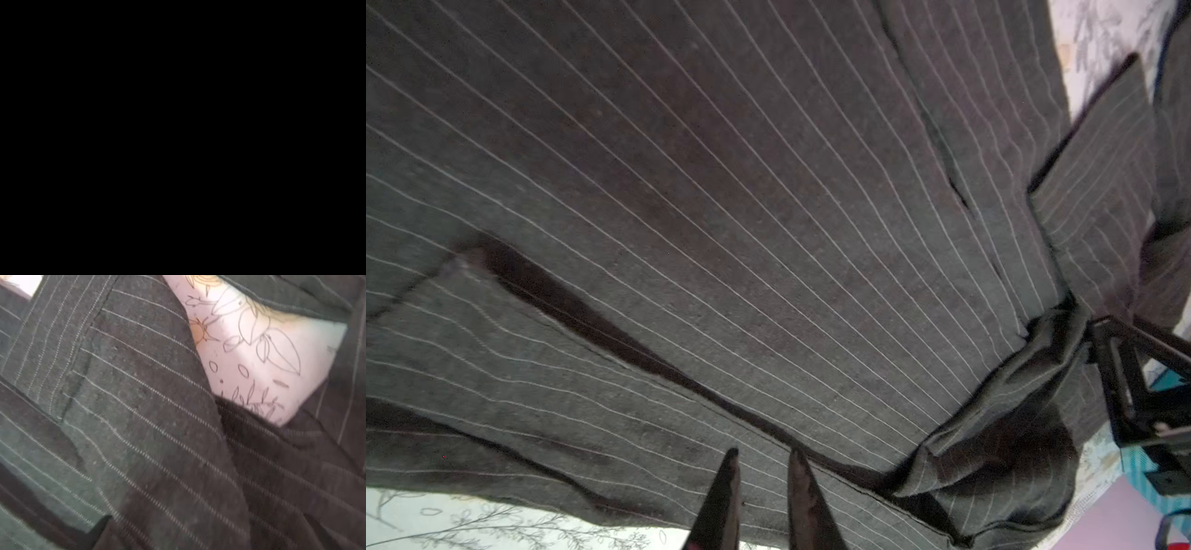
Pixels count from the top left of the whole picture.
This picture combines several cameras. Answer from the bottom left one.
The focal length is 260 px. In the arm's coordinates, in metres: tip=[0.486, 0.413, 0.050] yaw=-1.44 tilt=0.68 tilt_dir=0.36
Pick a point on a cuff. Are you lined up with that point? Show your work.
Cuff: at (59, 321)
Where the gripper would land if lowered straight down: (212, 514)
Gap right in the picture: about -0.081 m
Gap up in the picture: about 0.090 m
Picture right, in the arm's axes = (cos(yaw), sin(yaw)) = (cos(-1.44), sin(-1.44)) = (0.130, -0.991)
Picture up, in the arm's axes = (-sin(yaw), cos(yaw)) = (0.991, 0.130)
Move = gap right * picture right + gap up * picture up = -0.081 * (0.130, -0.991) + 0.090 * (0.991, 0.130) = (0.079, 0.092) m
Goal = tip + move = (0.486, 0.413) + (0.079, 0.092) = (0.565, 0.505) m
Distance to move = sqrt(0.079^2 + 0.092^2) = 0.121 m
Lined up (within 0.02 m)? 0.121 >= 0.02, so no
